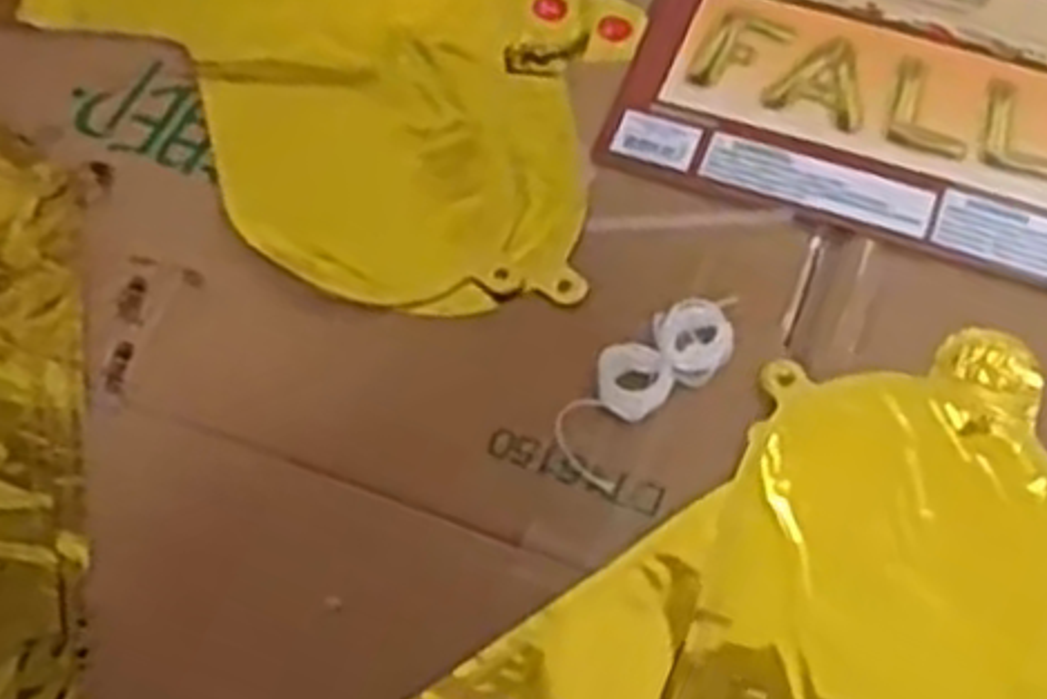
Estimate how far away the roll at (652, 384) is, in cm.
52.2
